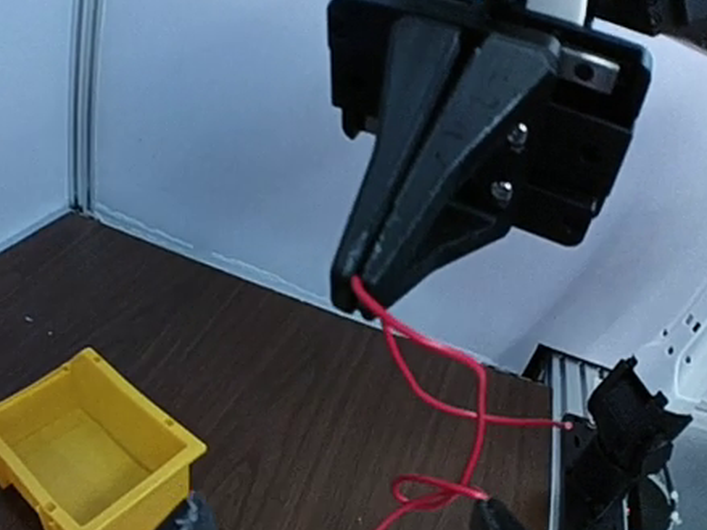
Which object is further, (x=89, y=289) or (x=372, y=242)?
(x=89, y=289)

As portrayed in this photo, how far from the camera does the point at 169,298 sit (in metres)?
0.61

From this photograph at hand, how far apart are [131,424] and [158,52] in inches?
18.85

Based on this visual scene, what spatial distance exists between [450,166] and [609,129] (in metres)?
0.06

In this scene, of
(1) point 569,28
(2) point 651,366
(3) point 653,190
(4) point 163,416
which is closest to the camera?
(1) point 569,28

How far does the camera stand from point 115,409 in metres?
0.40

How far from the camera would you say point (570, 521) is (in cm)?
44.2

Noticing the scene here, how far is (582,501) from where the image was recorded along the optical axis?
46.1 centimetres

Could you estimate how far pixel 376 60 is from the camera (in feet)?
0.54

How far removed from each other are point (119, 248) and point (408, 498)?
482mm

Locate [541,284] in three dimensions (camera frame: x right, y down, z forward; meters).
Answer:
(0.232, 0.025, 0.641)

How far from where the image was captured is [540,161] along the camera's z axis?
0.534 feet

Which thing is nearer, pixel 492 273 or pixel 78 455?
pixel 78 455

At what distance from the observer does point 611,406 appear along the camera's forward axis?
42.3 centimetres

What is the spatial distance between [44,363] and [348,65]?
46.5cm

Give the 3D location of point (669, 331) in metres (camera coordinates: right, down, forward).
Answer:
(0.261, 0.056, 0.395)

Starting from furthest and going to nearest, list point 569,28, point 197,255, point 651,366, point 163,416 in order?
point 197,255, point 651,366, point 163,416, point 569,28

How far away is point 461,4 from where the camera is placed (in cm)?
14.9

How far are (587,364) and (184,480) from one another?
0.54 m

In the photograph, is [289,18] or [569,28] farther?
[289,18]

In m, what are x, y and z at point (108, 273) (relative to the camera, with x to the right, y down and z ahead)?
(-0.304, 0.012, 0.627)

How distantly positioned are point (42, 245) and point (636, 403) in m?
0.70

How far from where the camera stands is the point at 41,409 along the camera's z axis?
1.334ft
